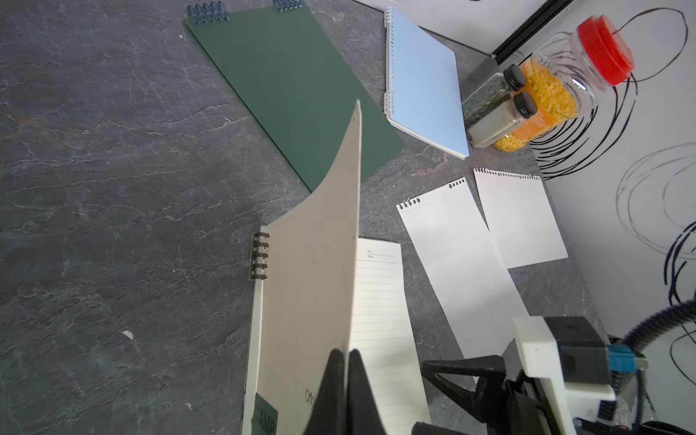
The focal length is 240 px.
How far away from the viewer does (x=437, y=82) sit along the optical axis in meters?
0.49

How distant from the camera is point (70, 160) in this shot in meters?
0.20

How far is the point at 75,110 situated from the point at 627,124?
2.921 ft

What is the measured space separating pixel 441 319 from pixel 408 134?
0.27 m

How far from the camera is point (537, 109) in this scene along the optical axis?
41.3 cm

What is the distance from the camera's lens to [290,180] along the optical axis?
0.29 m

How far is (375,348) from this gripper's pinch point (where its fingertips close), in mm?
201

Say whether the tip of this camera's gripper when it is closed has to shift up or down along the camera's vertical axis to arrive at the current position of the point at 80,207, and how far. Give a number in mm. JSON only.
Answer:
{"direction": "up", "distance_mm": 60}

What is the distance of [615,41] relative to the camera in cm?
35.8

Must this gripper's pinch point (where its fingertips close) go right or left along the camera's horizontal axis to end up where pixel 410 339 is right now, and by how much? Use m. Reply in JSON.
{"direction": "right", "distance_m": 0.078}

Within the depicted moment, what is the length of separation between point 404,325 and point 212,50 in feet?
1.26

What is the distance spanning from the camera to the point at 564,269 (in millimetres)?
516

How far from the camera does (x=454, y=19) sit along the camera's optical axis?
0.58 metres

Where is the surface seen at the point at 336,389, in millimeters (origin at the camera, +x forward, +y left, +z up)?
(72, 3, -47)

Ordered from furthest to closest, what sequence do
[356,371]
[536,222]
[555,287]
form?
[536,222], [555,287], [356,371]

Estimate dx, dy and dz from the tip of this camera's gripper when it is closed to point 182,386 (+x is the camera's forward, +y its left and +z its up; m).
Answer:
(0.098, 0.130, -0.074)

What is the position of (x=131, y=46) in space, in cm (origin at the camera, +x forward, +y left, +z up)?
(24.9, 22.0, 16.6)

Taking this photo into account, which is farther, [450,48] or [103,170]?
[450,48]

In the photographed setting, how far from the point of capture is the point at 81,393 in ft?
0.55

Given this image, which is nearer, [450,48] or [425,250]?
[425,250]

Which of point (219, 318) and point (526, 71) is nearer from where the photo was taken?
point (219, 318)

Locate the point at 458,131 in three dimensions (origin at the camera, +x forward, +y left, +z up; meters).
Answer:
(0.470, -0.218, 0.160)

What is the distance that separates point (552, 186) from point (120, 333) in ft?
2.80

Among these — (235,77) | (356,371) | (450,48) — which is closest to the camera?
(356,371)

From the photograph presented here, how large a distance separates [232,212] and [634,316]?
814 mm

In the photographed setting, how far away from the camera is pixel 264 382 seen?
19.3 cm

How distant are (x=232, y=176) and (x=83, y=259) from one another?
0.426 ft
